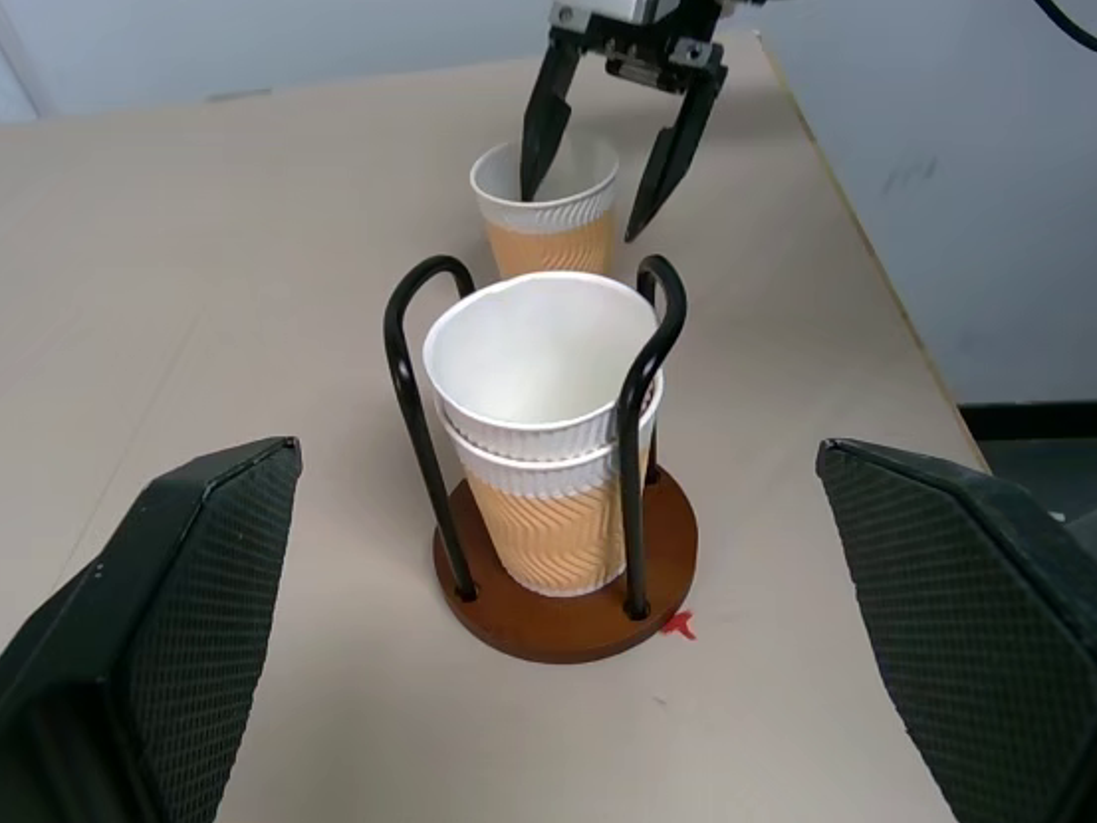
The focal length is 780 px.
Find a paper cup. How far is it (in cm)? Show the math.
Pixel: (562, 231)
Endpoints: (480, 207), (614, 202)
Size in the image = √((614 - 480)² + (207 - 202)²) = 134 px
Physical size ≈ 6.4 cm
Depth = focal length · physical size / size in the image = 780 · 6.4 / 134 = 37.3 cm
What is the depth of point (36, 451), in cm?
39.8
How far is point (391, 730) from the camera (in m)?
0.27
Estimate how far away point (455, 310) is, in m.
0.25
